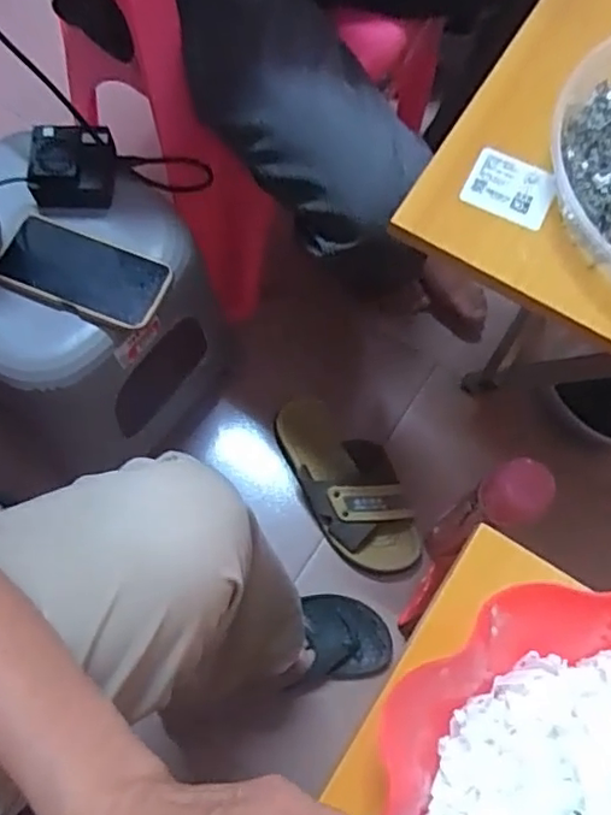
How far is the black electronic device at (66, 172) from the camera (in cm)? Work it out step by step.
Endpoints: (27, 167), (117, 167)
Real span ≈ 8.9 cm
Apparent span = 117 − 27 = 90 px
Focal length ≈ 690 px
Depth = focal length × real span / apparent span = 690 × 8.9 / 90 = 68.2 cm
